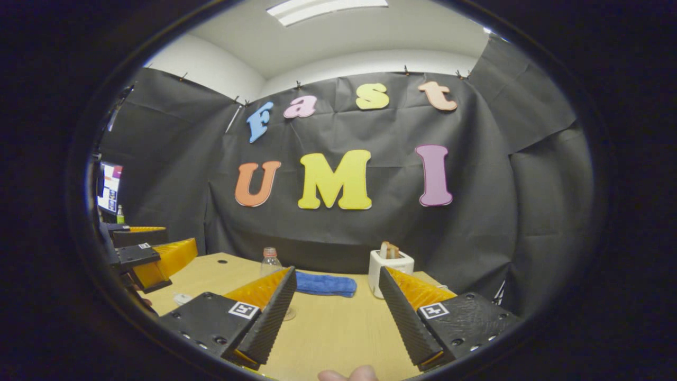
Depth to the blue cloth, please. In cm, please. 58.5
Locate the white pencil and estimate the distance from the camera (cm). not in the image
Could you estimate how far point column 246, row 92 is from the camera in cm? 124.9
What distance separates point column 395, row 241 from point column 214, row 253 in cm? 118.5
